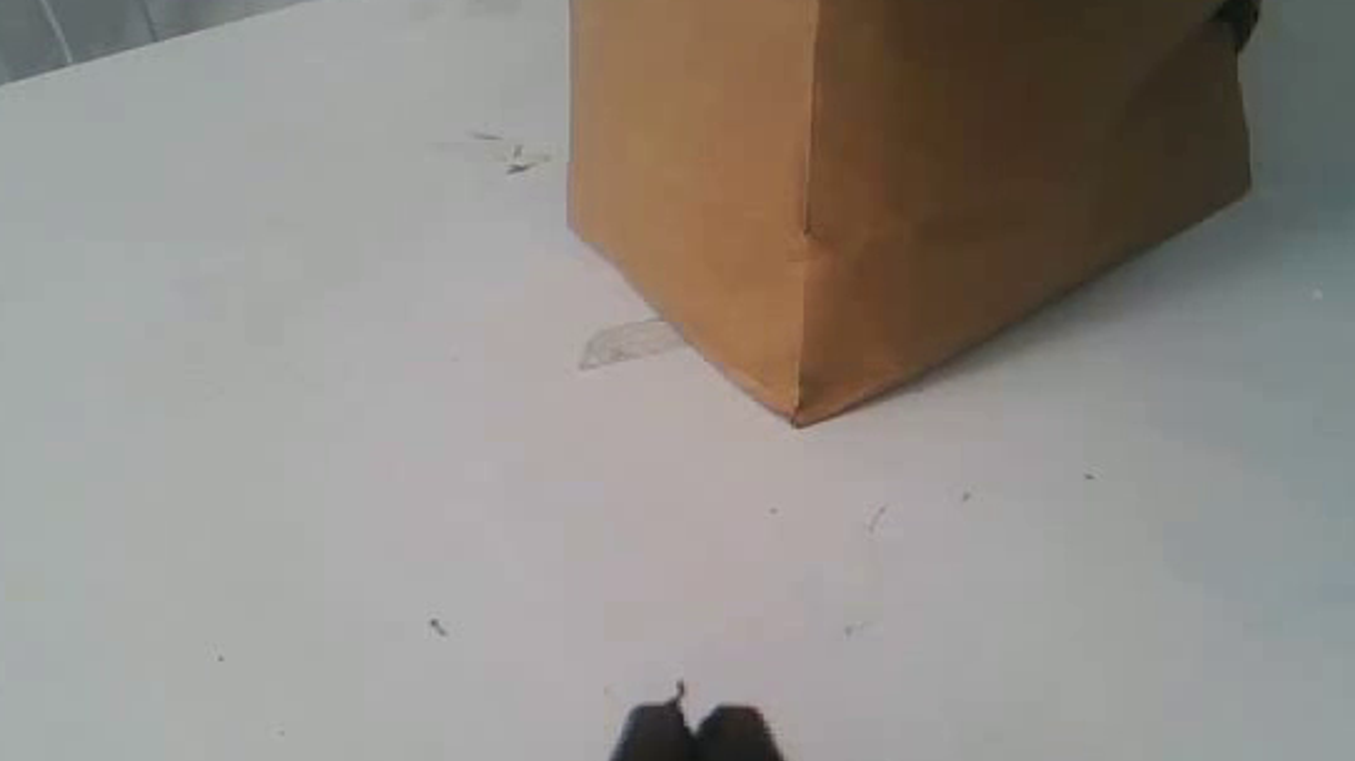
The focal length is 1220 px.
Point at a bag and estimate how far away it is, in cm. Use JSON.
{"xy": [864, 140], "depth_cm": 32.4}
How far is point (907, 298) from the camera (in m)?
0.36
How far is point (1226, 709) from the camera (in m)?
0.28
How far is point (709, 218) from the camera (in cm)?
36.9
